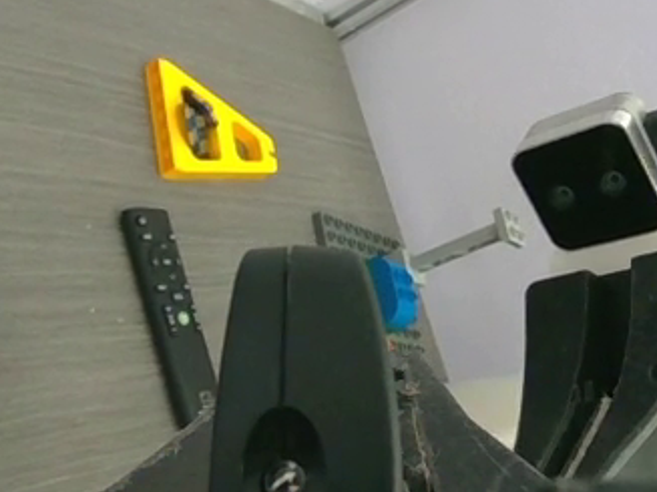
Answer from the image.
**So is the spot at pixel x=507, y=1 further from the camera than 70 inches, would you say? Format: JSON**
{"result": false}

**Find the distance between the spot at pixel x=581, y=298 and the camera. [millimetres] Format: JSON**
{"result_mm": 255}

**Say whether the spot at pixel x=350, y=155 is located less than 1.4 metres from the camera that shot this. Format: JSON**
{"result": true}

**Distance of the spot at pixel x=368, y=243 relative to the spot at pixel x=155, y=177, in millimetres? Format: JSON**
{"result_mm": 260}

